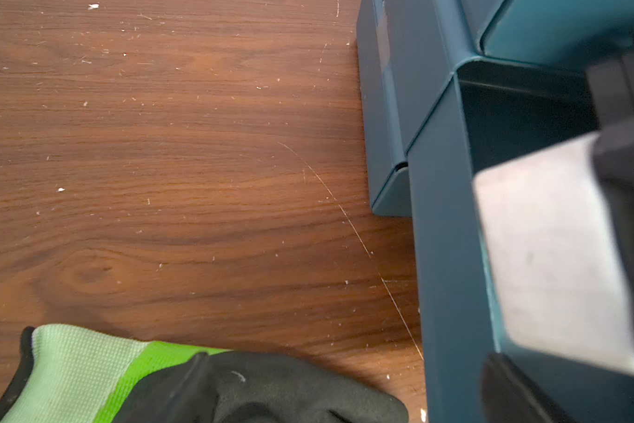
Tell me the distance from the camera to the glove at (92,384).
16.6 cm
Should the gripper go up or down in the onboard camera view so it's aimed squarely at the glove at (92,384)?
down
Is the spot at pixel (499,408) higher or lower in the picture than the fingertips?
lower
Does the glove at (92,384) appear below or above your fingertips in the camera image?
below
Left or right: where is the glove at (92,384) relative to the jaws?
left
